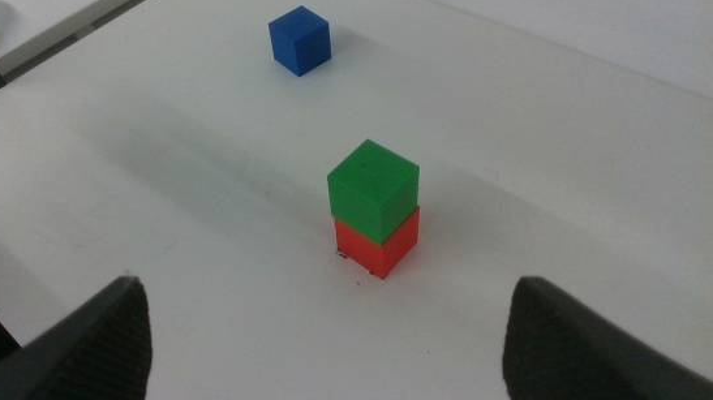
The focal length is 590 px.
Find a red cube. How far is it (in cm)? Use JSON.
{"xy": [381, 244], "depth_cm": 45.5}
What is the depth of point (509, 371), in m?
0.117
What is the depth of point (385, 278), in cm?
49.2
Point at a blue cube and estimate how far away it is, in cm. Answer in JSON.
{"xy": [299, 38], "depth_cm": 65.2}
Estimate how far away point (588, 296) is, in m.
0.463
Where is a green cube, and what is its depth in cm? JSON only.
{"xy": [373, 185], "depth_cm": 43.1}
